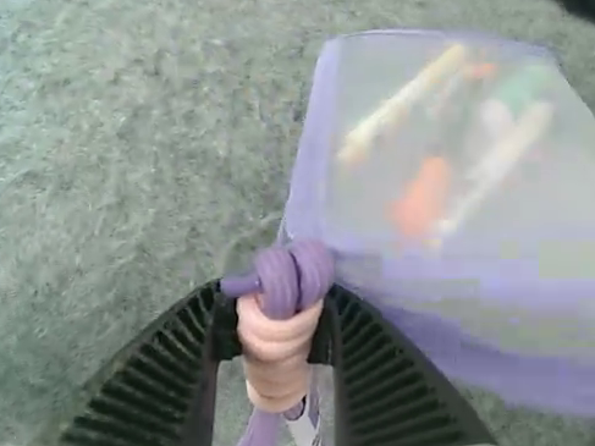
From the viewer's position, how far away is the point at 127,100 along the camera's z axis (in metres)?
0.305

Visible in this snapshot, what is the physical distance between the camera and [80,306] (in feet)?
0.886

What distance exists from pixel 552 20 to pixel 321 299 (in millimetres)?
276

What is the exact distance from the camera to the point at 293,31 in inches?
12.46

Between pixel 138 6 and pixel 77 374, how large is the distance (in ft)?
0.680

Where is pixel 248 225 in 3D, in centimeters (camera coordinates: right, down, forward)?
(-2.5, 0.1, 28.0)

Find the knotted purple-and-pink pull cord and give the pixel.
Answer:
(277,301)

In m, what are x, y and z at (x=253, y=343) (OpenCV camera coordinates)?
(-0.009, 0.025, 0.115)

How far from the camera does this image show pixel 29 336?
0.266m

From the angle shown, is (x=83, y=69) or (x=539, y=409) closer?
(x=539, y=409)

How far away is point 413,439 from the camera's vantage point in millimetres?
85

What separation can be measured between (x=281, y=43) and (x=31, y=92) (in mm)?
141

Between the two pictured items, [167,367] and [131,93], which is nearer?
[167,367]

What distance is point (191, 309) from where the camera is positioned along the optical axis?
0.371 ft

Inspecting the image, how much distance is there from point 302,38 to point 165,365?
0.254 meters

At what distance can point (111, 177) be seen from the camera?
0.290m

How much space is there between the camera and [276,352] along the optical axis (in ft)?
0.380

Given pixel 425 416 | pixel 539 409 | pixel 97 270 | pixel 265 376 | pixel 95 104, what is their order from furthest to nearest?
1. pixel 95 104
2. pixel 97 270
3. pixel 539 409
4. pixel 265 376
5. pixel 425 416
